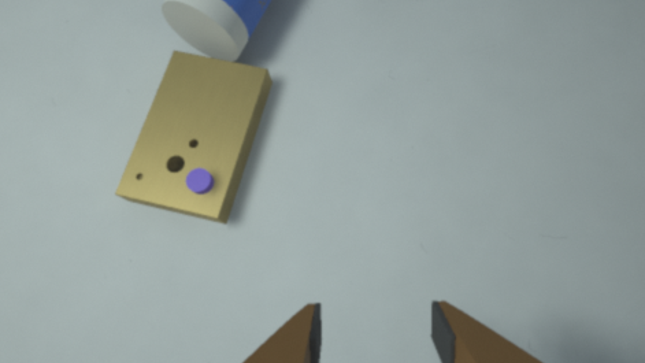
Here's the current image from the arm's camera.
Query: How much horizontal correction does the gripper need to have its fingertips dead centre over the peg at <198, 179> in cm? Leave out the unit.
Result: 13
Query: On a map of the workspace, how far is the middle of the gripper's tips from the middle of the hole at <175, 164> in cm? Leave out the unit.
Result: 16
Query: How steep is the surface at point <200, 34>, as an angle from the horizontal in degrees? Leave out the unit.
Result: 90
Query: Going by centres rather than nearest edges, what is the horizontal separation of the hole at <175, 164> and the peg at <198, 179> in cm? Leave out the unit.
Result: 2
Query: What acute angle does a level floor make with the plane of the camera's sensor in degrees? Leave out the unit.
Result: 19
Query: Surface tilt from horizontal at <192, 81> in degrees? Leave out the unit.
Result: 0
